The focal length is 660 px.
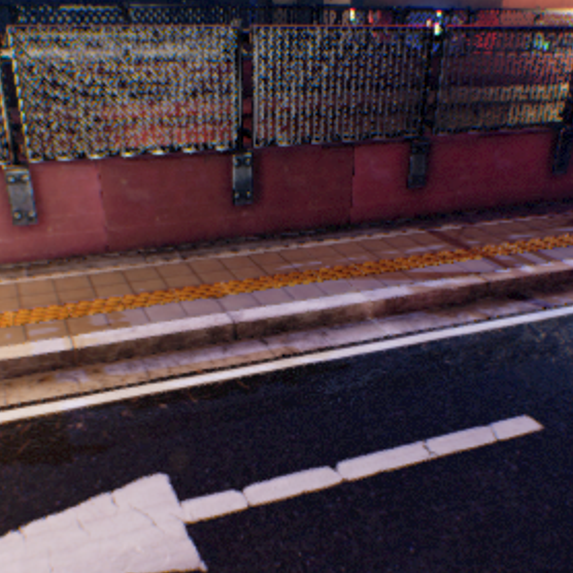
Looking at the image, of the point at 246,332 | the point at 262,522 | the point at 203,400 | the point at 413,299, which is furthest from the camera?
the point at 413,299

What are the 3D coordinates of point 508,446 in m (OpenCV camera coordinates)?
(1.55, 1.14, 4.53)

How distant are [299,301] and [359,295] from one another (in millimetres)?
610

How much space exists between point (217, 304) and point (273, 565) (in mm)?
3136

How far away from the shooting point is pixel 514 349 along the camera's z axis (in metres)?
5.92

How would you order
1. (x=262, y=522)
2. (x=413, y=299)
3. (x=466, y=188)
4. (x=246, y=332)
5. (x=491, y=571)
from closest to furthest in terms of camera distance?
(x=491, y=571) < (x=262, y=522) < (x=246, y=332) < (x=413, y=299) < (x=466, y=188)

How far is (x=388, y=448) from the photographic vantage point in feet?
14.7

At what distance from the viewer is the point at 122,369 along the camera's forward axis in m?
5.42

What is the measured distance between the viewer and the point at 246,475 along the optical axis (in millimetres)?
4184

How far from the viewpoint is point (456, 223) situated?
8.72 m

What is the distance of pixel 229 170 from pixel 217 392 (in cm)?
325

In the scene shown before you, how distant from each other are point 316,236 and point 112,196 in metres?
2.42

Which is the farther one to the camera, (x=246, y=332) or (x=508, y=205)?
(x=508, y=205)

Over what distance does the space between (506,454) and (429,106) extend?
57.1 ft

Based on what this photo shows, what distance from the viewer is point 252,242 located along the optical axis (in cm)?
782

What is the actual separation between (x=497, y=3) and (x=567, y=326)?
27.3 meters

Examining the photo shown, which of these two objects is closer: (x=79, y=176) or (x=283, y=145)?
(x=79, y=176)

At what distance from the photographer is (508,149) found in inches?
355

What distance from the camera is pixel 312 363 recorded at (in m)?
5.61

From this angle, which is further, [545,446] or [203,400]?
[203,400]

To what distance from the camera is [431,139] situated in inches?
338

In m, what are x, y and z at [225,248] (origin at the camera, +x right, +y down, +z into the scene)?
(-0.70, -0.39, 7.63)

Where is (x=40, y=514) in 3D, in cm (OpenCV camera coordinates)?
(-148, 138, 380)
